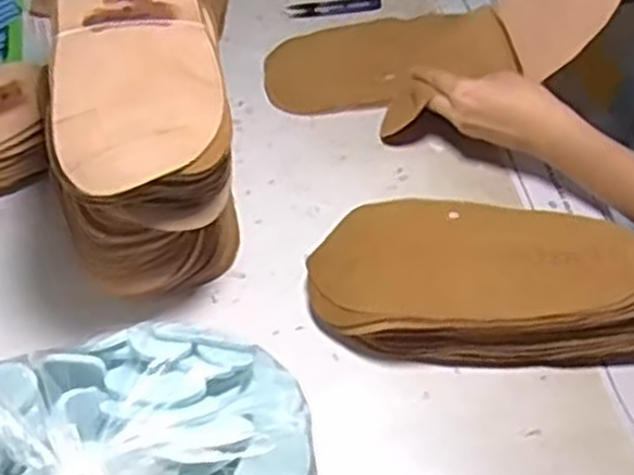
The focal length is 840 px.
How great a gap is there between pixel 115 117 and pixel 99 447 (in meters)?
0.273

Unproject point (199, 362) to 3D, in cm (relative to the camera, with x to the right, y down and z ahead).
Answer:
(-6.2, 6.7, 45.7)

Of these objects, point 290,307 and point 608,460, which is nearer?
point 608,460

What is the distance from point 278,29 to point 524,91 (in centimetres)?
32.7

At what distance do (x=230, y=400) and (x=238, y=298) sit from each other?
0.265 metres

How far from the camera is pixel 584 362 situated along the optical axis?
0.642 meters

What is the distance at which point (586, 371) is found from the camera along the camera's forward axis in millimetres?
641

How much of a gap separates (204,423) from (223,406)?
0.056 feet

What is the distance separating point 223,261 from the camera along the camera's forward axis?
2.360 feet

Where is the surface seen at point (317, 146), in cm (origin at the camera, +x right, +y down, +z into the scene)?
(0.1, -8.7, 80.5)

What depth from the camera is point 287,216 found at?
0.761 metres

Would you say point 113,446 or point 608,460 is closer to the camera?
point 113,446

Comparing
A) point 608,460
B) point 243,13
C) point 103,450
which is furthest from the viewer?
point 243,13

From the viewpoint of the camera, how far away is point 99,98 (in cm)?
60.9

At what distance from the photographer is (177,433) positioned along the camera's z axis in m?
0.415

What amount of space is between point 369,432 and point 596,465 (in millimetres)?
164

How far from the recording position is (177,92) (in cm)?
61.9

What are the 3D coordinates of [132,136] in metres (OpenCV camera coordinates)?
(-0.126, -0.070, 0.588)

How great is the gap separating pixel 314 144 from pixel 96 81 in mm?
246

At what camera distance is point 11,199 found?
78.5cm

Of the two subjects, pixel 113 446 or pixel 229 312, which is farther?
pixel 229 312

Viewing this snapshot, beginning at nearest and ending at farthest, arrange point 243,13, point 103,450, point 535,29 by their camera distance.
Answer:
point 103,450 → point 535,29 → point 243,13

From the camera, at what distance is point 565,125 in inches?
27.51
